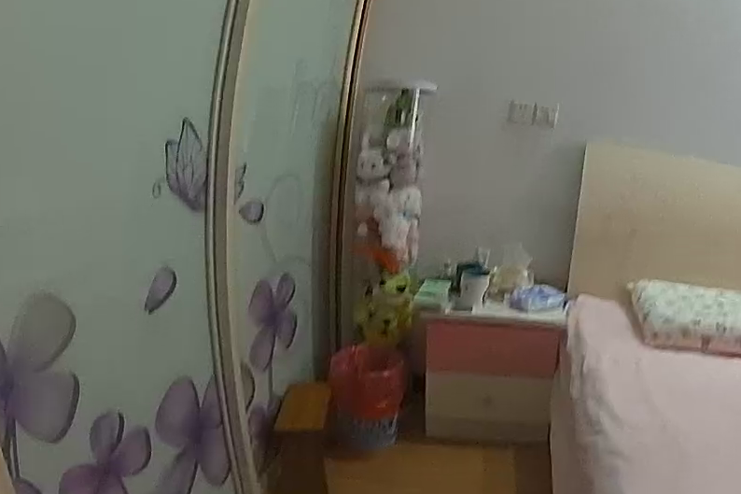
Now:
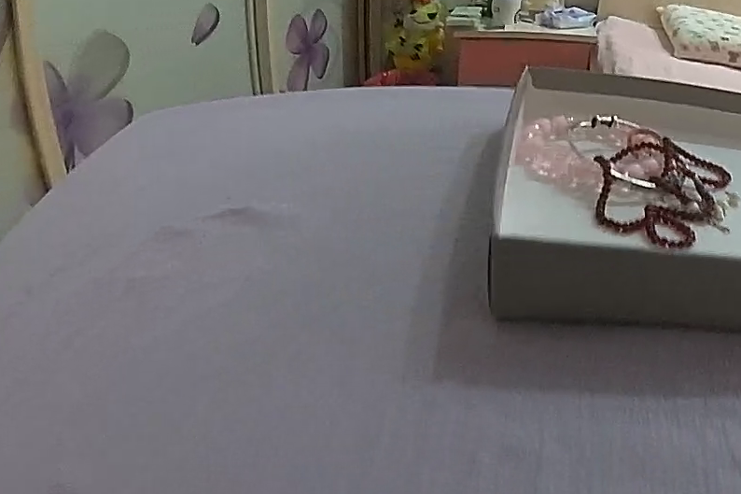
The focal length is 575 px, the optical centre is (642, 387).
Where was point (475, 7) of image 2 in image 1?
[444, 281]
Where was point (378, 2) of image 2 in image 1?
[348, 267]
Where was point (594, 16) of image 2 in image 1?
[564, 295]
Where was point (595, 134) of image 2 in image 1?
out of view
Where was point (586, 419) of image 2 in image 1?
out of view
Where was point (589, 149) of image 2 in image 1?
out of view
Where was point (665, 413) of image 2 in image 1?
out of view
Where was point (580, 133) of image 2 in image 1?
out of view
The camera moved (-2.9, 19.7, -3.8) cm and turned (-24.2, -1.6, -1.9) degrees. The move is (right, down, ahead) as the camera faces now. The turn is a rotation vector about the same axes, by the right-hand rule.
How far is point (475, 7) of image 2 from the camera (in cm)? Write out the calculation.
Same point in image 1: (444, 281)
Lens distortion: too large to triangulate
Depth by eye ≈ 165.6 cm
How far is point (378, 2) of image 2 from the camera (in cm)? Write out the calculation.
Same point in image 1: (348, 267)
Lens distortion: too large to triangulate
Depth by eye ≈ 155.1 cm
